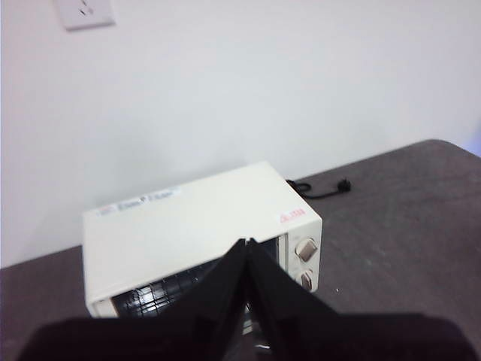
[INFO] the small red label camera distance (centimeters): 54
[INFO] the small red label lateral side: right
